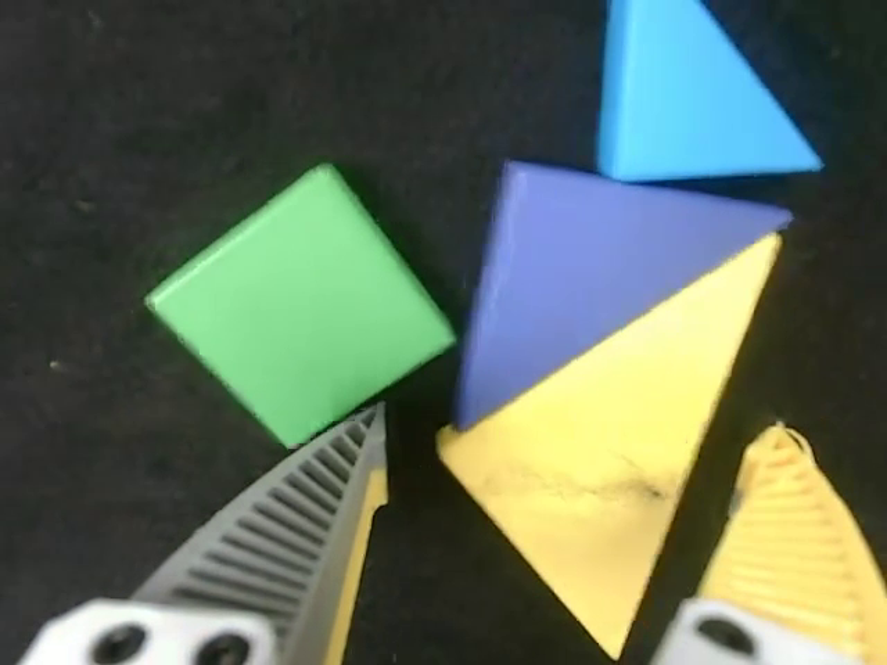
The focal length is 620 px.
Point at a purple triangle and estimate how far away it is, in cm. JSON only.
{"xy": [581, 279], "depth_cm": 10.5}
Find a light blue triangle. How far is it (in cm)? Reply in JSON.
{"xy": [686, 104], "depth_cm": 9.6}
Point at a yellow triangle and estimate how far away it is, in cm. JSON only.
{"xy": [611, 456], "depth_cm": 11.4}
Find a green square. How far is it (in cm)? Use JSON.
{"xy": [300, 305], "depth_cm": 10.1}
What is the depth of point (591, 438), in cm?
11.4
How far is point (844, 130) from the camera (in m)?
0.107
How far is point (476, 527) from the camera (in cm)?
12.9
